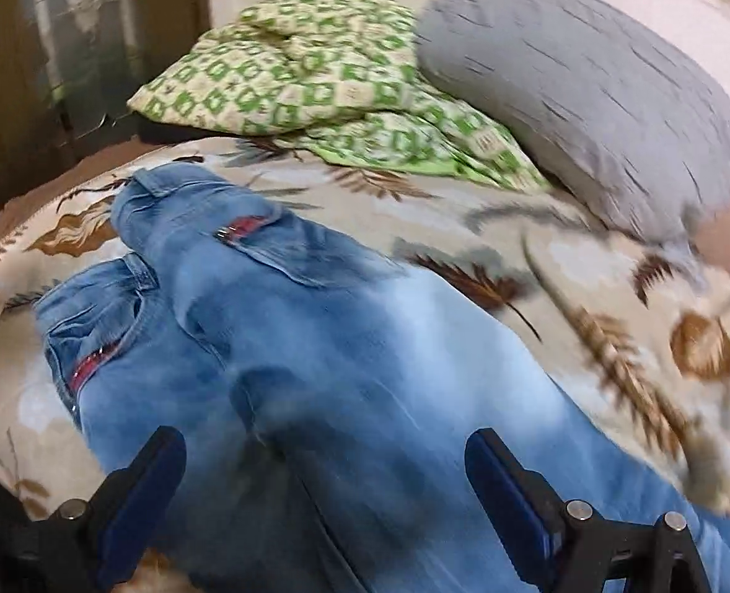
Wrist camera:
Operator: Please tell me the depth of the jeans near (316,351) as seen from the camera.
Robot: 19.1 cm
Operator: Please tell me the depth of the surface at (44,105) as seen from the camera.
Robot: 60.4 cm
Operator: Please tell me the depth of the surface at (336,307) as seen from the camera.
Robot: 20.4 cm
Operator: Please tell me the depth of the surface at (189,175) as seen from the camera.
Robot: 26.2 cm
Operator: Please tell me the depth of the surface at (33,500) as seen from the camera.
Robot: 14.7 cm
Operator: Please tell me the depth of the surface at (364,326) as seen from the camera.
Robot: 20.0 cm
